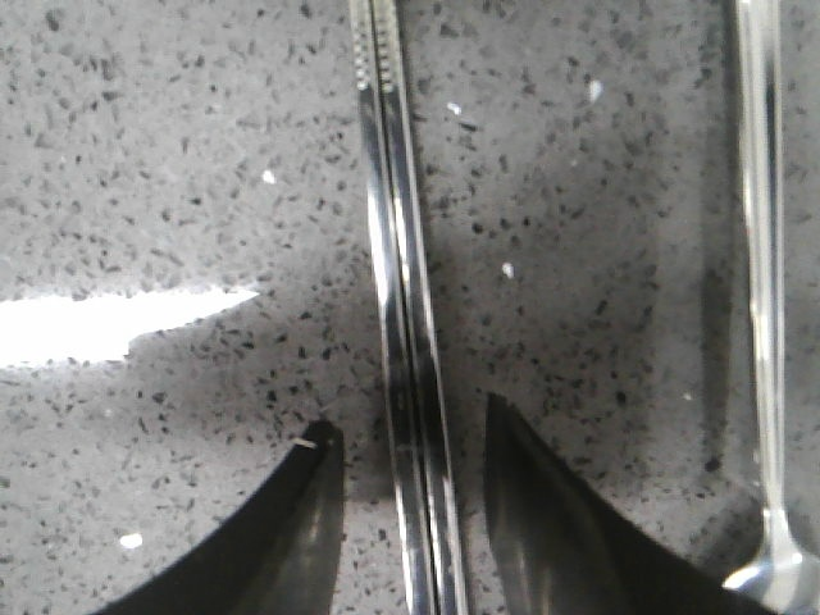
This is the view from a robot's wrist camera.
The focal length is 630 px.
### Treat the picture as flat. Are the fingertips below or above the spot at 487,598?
above

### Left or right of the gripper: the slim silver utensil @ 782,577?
right

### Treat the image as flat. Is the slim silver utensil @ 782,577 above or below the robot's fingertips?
below

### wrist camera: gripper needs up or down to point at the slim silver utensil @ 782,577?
down

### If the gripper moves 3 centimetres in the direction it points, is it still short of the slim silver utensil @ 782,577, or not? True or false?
false

